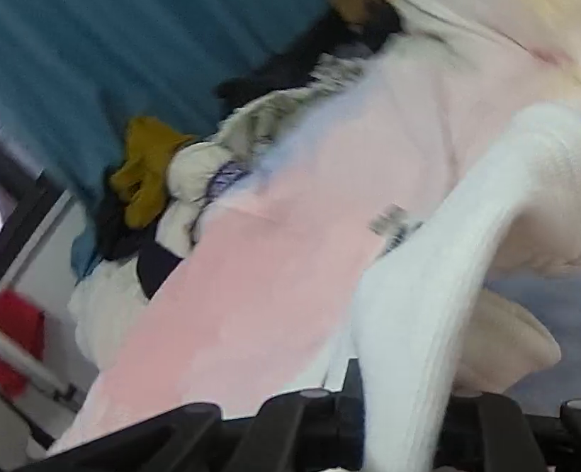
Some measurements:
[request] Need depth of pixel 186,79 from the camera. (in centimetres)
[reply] approximately 163.7 centimetres
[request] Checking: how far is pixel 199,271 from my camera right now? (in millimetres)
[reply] approximately 597 millimetres
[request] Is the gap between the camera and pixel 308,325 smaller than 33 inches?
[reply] yes
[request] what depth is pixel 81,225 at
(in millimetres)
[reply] approximately 1668 millimetres
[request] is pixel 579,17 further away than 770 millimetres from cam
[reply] no
